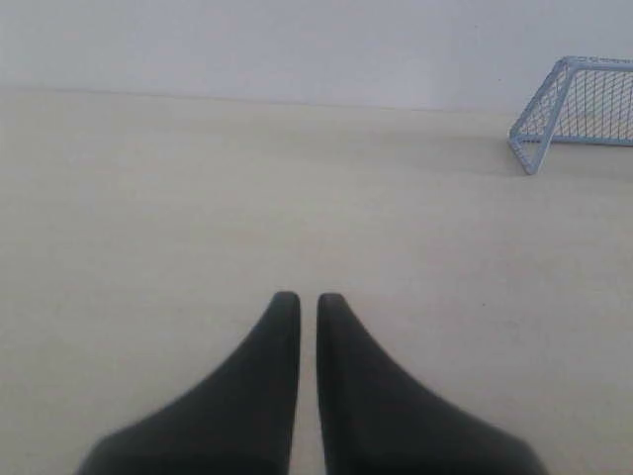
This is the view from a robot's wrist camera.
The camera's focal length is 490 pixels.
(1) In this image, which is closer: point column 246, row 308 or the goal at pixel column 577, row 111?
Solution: Point column 246, row 308
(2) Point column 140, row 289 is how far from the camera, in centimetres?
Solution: 37.6 centimetres
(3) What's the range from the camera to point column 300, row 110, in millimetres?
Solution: 666 millimetres
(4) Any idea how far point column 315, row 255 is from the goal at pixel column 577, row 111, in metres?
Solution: 0.391 metres
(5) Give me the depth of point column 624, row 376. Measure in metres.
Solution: 0.314 metres
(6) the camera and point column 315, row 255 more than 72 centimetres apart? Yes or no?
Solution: No
